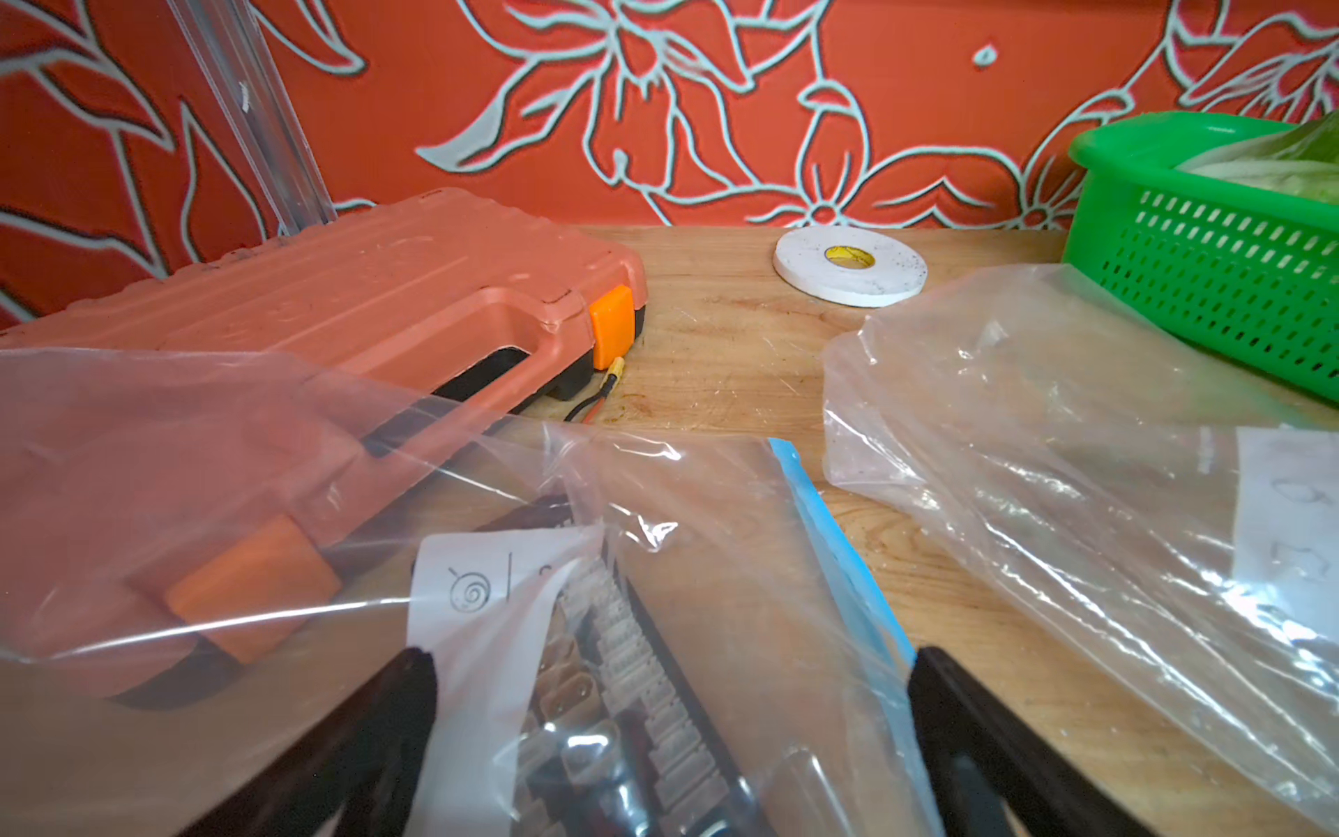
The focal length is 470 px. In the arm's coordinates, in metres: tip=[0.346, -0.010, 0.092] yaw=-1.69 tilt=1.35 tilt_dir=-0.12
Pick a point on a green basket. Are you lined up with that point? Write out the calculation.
Green basket: pixel (1220, 257)
Going straight down, the gripper lands at: (674, 766)
Error right in the image ~ 0.339 m
Error up in the image ~ 0.237 m
Image right, in the arm's axes = (cos(yaw), sin(yaw)) = (cos(-1.69), sin(-1.69)) = (-0.119, -0.993)
Image up, in the arm's axes = (-sin(yaw), cos(yaw)) = (0.993, -0.119)
Move = error right * image right + error up * image up = 0.339 * (-0.119, -0.993) + 0.237 * (0.993, -0.119) = (0.195, -0.365) m
Goal = tip + move = (0.346, -0.010) + (0.195, -0.365) = (0.541, -0.375) m
Distance to move = sqrt(0.195**2 + (-0.365)**2) = 0.414 m
Lined up (within 0.02 m)? 0.414 >= 0.02, so no
